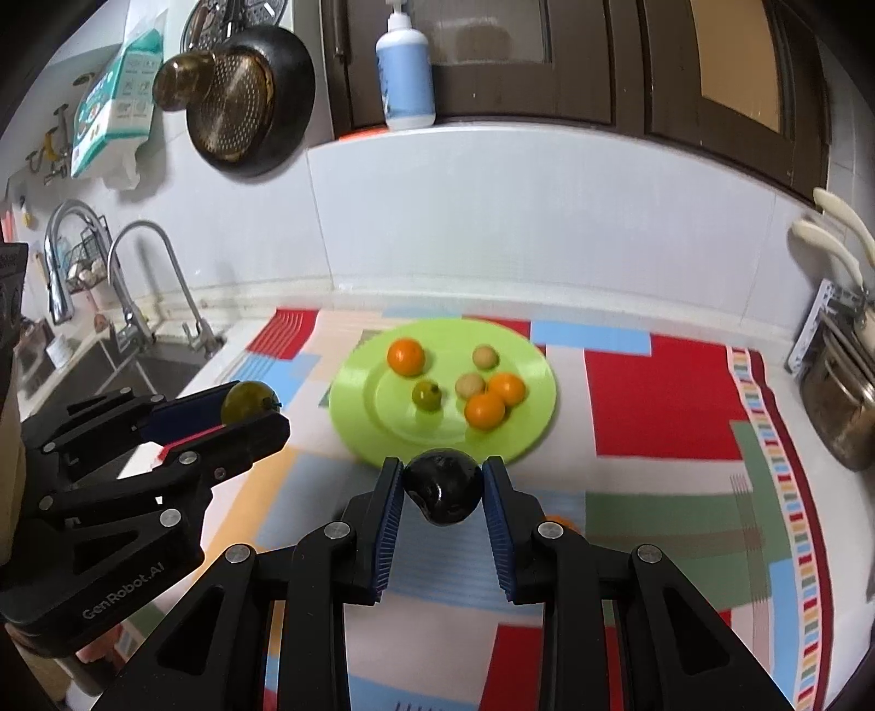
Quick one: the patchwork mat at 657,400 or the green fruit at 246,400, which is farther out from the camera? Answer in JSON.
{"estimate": "patchwork mat"}
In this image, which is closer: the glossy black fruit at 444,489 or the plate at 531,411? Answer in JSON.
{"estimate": "glossy black fruit"}
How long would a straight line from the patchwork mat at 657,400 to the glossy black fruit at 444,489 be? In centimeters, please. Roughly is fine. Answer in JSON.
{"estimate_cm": 30}
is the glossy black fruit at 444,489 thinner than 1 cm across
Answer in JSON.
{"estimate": false}
